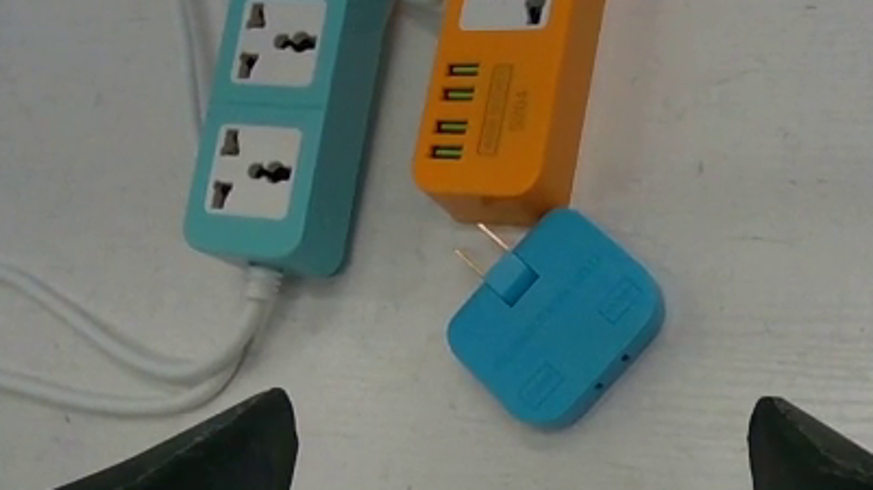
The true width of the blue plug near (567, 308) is 6.4 cm.
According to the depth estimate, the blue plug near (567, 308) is 28.1 cm from the camera.
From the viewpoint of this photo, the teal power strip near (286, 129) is 30.2 cm away.
